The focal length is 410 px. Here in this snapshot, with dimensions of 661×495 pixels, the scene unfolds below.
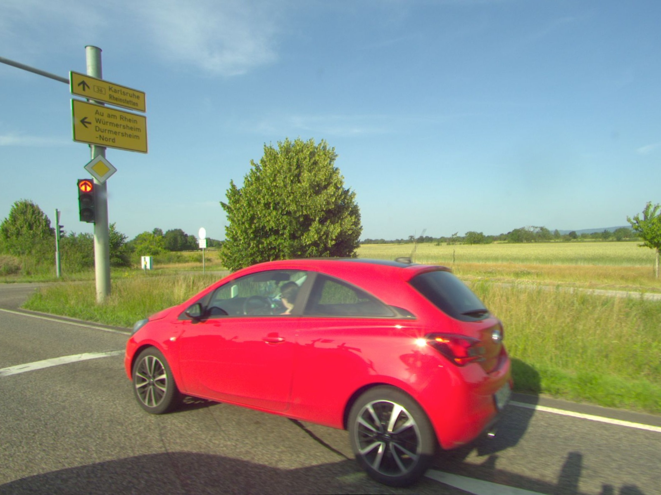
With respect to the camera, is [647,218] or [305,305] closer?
[305,305]

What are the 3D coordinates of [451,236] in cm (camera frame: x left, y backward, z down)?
(-1237, -4069, -104)

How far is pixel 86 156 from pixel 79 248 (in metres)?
23.4

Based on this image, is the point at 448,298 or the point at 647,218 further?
the point at 647,218

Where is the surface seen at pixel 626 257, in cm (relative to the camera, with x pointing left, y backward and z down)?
(-2835, -3710, 89)

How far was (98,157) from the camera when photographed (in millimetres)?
11910

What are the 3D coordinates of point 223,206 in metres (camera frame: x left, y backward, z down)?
(5.12, -19.95, -1.88)

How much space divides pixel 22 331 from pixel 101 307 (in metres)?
2.59

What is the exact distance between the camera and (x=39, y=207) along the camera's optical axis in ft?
139

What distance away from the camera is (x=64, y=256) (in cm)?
2977

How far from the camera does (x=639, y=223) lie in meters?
21.2

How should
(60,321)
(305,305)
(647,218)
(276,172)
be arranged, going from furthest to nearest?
(647,218) > (276,172) > (60,321) > (305,305)

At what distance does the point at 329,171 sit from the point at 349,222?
267cm

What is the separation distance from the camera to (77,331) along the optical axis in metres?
8.59

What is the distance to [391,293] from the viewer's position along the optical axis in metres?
2.86

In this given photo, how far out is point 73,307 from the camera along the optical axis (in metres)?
11.6

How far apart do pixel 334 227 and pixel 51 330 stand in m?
12.3

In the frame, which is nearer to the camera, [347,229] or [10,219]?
[347,229]

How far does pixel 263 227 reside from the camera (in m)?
19.6

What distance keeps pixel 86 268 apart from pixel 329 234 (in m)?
20.1

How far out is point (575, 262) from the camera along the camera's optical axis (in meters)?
40.1

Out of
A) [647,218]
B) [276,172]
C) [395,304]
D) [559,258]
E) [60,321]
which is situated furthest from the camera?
[559,258]

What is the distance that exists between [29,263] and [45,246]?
2.20 m
